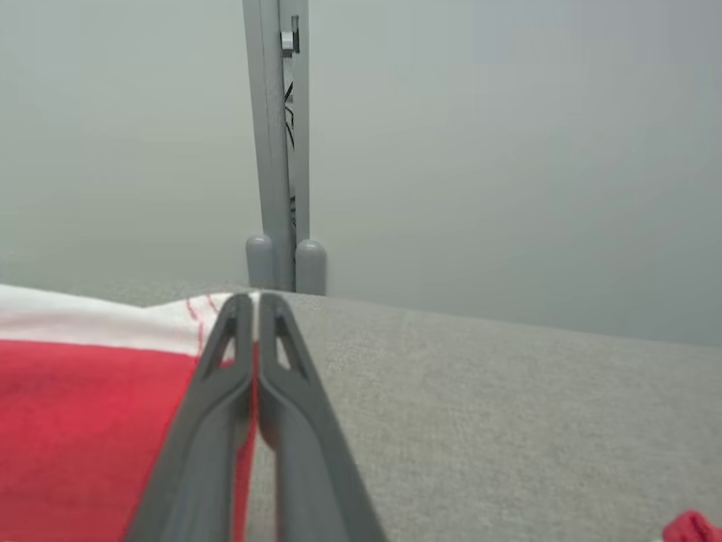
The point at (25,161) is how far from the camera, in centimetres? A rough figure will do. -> Looks like 62 cm.
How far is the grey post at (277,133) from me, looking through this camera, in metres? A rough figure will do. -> Somewhere near 0.55 m.
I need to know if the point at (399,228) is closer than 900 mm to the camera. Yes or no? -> yes
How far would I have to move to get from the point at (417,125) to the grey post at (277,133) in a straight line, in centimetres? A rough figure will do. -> Just about 16 cm.
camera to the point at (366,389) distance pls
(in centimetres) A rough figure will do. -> Roughly 25 cm from the viewpoint.
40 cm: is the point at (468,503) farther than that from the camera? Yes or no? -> no
